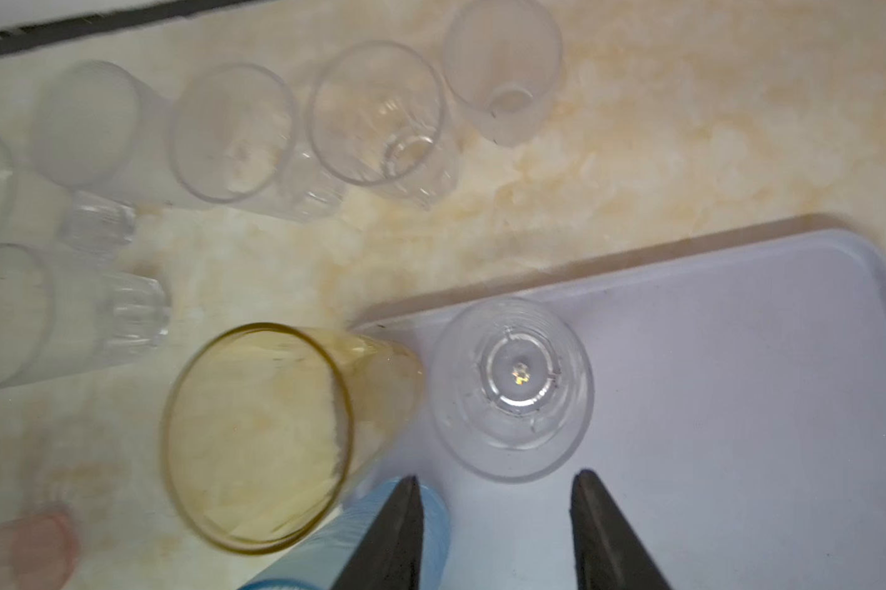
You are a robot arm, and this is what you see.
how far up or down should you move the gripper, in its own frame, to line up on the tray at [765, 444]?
Shift 0.135 m down.
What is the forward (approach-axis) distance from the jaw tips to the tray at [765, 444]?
0.126 m or so.
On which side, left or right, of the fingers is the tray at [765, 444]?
I'm going with right.
